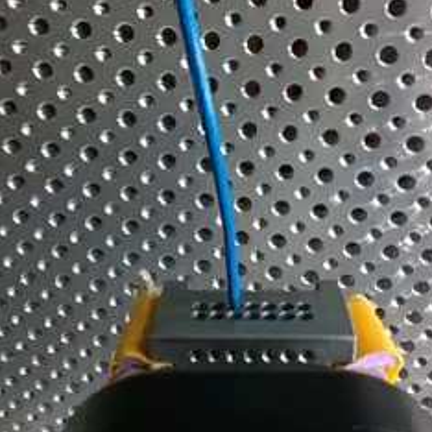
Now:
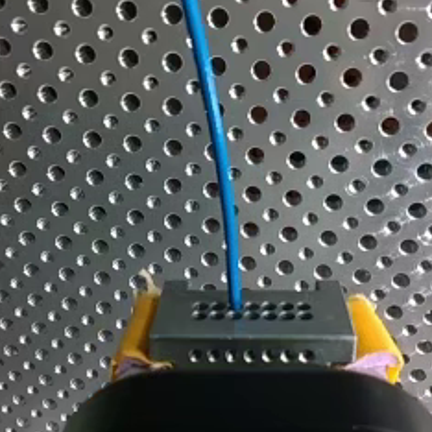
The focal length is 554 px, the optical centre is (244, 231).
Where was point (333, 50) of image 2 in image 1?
[318, 71]
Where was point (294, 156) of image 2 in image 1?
[283, 168]
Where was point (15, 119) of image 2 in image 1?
[15, 134]
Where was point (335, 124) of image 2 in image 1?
[320, 139]
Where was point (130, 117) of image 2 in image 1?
[126, 132]
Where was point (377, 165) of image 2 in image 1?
[360, 176]
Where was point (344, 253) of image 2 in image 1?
[330, 259]
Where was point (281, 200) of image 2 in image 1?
[270, 209]
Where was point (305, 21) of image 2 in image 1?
[292, 44]
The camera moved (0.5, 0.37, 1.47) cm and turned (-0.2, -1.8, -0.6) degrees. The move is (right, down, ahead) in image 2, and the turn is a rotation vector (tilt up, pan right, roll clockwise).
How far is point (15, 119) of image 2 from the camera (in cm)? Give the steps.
In image 1: (15, 134)
Lens distortion: small
Corrected for the turn = (15, 134) rotated by (0.2, 1.8, 0.6) degrees = (36, 131)
Disparity in x = 36 - 15 = 21 px
Pixels from centre = 36 - 244 = -208 px
Depth = (focal length * move right - pixels from centre * move ahead) / disparity = (554 * 0.5 - (-208) * 1.47) / 21 = (277 - (-305.76)) / 21 = 582.76 / 21 = 27.8 cm
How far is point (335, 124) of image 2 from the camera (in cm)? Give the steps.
In image 1: (320, 139)
Lens distortion: small
Corrected for the turn = (320, 139) rotated by (0.2, 1.8, 0.6) degrees = (339, 137)
Disparity in y = 137 - 124 = 13 px
Pixels from centre = 137 - 231 = -94 px
Depth = (focal length * move down - pixels from centre * move ahead) / disparity = (554 * 0.37 - (-94) * 1.47) / 13 = (204.98 - (-138.18)) / 13 = 343.16 / 13 = 26.4 cm
